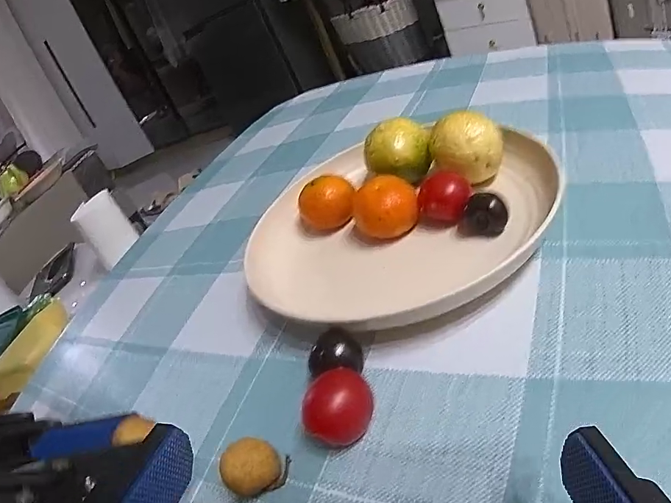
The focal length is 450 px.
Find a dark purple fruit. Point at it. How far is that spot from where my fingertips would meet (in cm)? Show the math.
Where the fingertips would meet: at (380, 431), depth ≈ 12.9 cm
Dark purple fruit: at (337, 348), depth ≈ 19.8 cm
Ahead = object depth − fingertip depth = 19.8 − 12.9 = 6.9 cm
Right of the fingertips ≈ -1.8 cm
Down from the fingertips ≈ -1.9 cm
Distance = √(ahead² + right² + down²) = √(6.9² + (-1.8)² + (-1.9)²) = 7.4 cm
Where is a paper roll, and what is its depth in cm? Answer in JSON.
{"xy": [99, 218], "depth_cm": 56.2}
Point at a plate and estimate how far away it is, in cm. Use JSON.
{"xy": [341, 278], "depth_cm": 26.4}
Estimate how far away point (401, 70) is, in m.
0.558
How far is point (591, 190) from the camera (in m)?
0.249
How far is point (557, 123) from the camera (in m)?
0.319
